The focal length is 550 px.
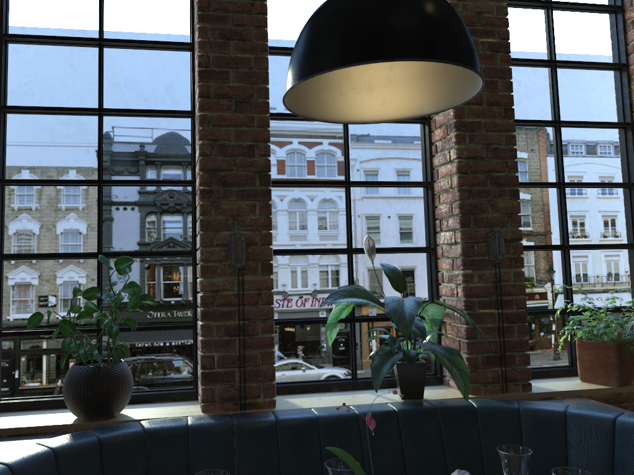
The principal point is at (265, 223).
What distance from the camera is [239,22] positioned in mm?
2457

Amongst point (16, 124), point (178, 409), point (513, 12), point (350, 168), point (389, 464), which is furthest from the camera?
point (513, 12)

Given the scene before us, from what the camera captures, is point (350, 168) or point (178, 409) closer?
point (178, 409)

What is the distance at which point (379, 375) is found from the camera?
2303mm

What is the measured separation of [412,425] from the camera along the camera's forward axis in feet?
7.33

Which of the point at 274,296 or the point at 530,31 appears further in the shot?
the point at 530,31

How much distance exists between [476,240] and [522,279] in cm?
29

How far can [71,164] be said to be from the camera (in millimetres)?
2558

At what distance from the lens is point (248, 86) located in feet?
8.00

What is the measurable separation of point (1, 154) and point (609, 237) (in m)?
3.17

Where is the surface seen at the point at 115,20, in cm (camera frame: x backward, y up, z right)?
(-266, 99, -73)

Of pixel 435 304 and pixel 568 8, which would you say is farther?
pixel 568 8

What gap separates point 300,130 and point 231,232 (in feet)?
2.35

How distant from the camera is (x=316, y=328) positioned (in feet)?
8.81

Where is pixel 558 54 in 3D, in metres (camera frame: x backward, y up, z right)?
(-3.06, 0.95, 1.64)

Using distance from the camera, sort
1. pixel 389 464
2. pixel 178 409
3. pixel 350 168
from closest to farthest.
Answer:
pixel 389 464, pixel 178 409, pixel 350 168

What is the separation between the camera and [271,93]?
2.76 m

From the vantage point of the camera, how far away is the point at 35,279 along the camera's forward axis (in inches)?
97.9

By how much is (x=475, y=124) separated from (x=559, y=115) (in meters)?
0.73

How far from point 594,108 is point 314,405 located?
7.49ft

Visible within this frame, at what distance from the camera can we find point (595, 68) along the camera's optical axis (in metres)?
3.09

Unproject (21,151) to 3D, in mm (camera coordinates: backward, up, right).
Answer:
(-2526, 335, -1130)

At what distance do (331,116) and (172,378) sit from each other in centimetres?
149
